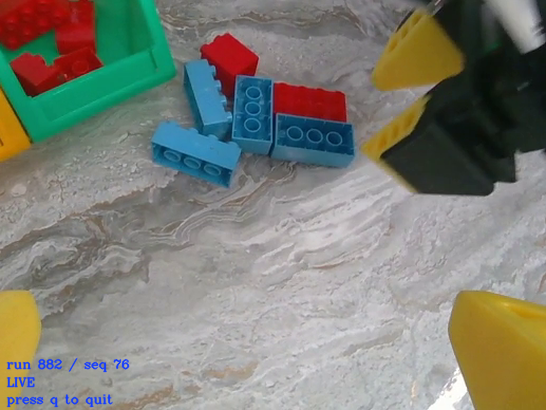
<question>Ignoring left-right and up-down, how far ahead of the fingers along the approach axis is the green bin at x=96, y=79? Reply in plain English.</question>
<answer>The forward offset of the green bin at x=96, y=79 from the gripper's fingertips along the approach axis is 8.9 inches.</answer>
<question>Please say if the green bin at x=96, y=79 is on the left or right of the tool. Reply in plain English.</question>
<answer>Relative to the gripper, the green bin at x=96, y=79 is on the left.</answer>
